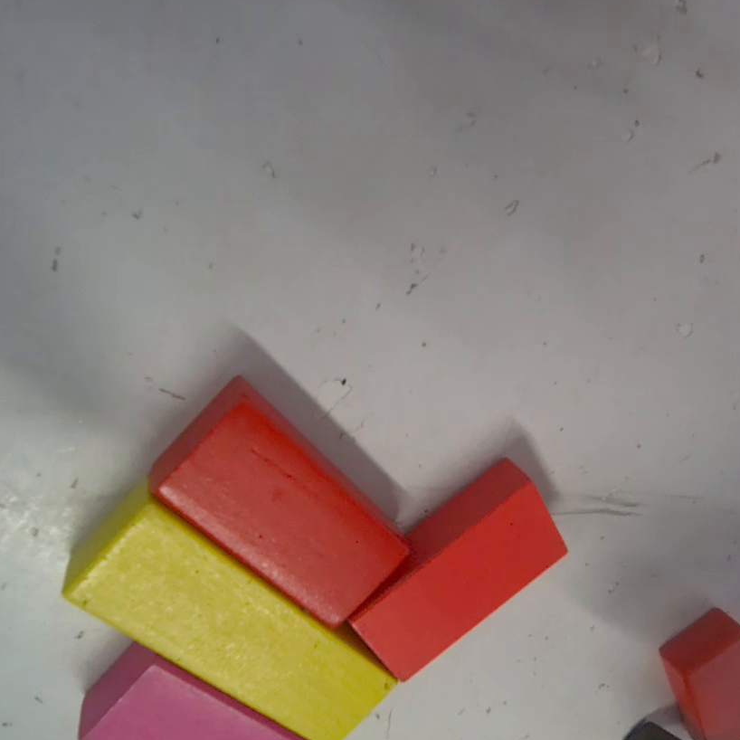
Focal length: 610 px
Is the red block at (241, 477)'s width under 3 inches? Yes or no? -> yes
Would you say the long yellow block at (164, 586) is wider than 2.4 inches? Yes or no? -> no
How long do you think the red block at (241, 477) is (inches)? -> 2.4
I want to know how far the pink block at (157, 718) is from the camera. Answer in inches. -> 6.0
